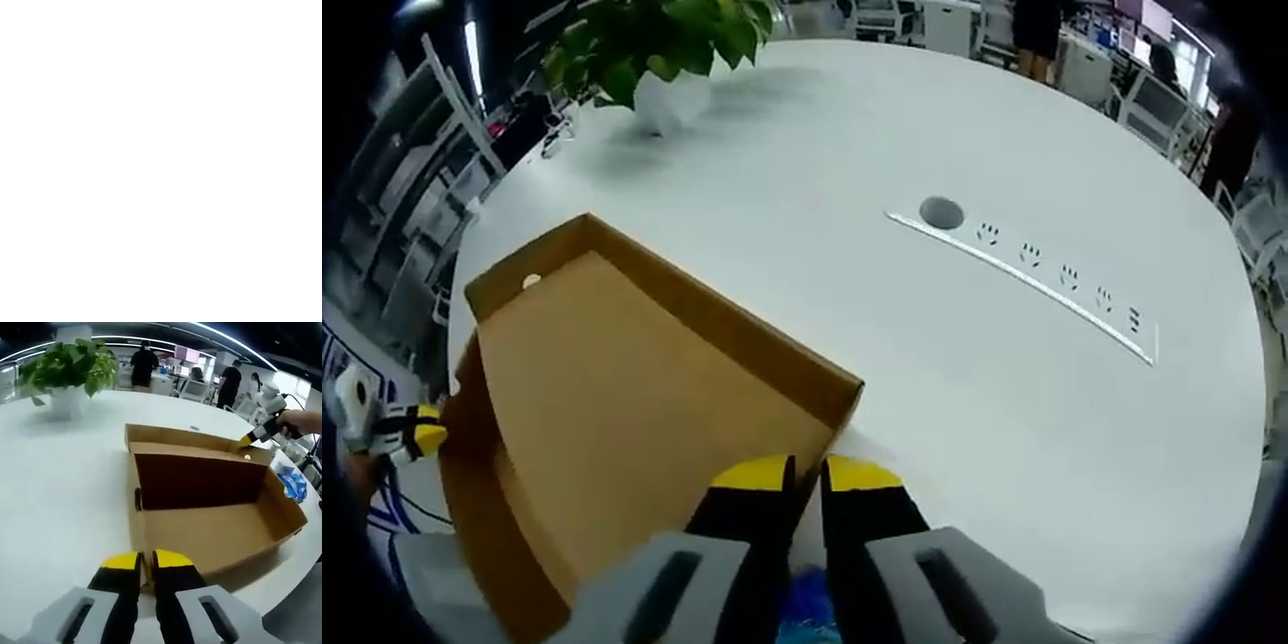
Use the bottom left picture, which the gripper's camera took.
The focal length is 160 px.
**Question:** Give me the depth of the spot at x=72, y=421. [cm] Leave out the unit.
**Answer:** 43.2

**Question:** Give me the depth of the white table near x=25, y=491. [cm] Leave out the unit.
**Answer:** 20.3

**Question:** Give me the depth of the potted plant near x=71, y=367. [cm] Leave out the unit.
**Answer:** 29.1

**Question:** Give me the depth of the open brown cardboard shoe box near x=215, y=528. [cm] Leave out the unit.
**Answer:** 23.1

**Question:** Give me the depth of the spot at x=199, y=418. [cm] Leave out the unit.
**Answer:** 70.8

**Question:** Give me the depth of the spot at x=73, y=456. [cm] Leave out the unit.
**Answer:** 30.1

